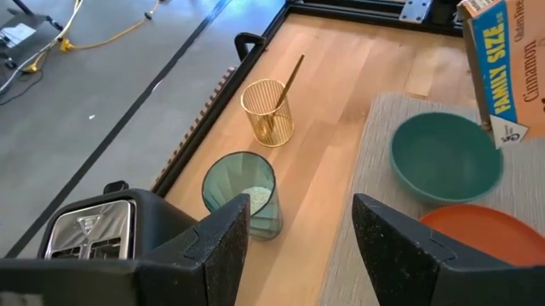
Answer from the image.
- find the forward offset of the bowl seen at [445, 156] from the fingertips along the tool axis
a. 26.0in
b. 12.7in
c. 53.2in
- b
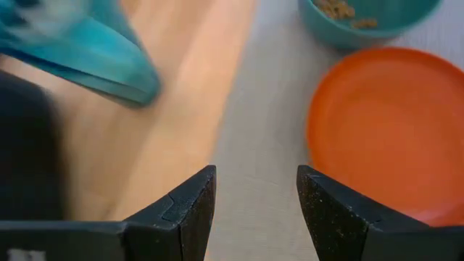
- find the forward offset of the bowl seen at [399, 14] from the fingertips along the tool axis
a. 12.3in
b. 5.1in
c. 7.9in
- c
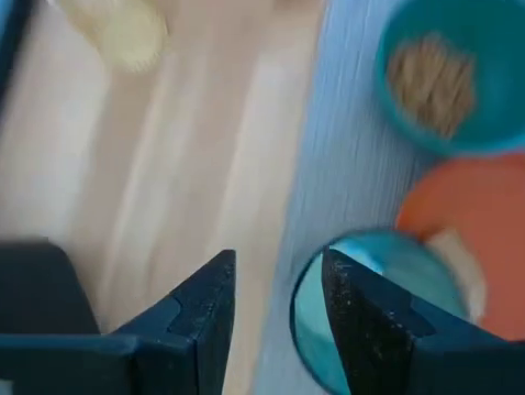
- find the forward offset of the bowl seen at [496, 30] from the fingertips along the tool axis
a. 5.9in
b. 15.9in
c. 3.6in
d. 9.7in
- d
